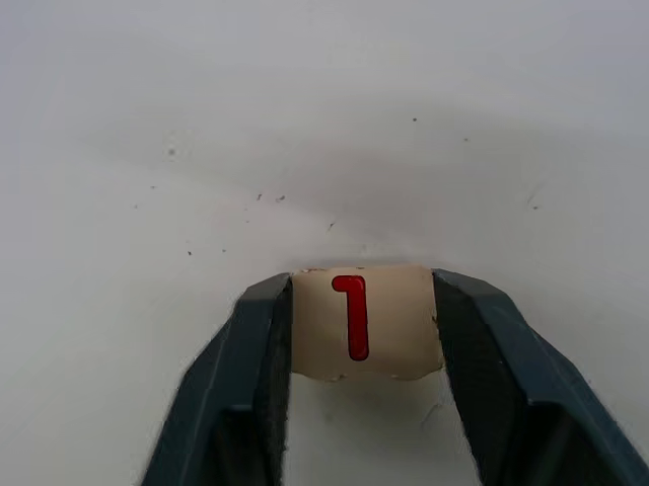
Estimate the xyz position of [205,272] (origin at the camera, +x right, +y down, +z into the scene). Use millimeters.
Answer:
(-35, 9, 118)

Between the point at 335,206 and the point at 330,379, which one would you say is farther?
the point at 335,206

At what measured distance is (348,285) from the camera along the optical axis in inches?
3.82

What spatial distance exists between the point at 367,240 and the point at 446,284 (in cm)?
3.8

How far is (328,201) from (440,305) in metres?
0.05

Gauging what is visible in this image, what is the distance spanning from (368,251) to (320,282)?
28mm

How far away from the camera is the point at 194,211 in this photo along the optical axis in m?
0.13

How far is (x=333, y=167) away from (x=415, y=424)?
81 mm

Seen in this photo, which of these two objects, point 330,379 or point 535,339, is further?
point 330,379

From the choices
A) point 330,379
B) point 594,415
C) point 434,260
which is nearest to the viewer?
point 594,415

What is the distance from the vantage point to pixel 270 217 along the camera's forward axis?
126 millimetres

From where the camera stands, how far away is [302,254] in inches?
4.74

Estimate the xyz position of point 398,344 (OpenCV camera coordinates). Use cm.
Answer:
(1.7, 2.4, 9.2)

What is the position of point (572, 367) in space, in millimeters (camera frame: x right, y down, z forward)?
(39, 20, 62)

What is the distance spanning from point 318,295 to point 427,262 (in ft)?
0.13

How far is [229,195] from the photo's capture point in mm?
130

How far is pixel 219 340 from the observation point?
6.8 centimetres

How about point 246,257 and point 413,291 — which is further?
point 246,257

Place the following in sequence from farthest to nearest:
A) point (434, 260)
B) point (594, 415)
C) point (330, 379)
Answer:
point (434, 260) → point (330, 379) → point (594, 415)

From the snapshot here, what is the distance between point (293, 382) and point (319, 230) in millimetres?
45

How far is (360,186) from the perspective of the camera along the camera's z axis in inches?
5.13

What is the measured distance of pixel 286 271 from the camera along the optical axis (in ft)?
0.39

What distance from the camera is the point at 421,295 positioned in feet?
0.31
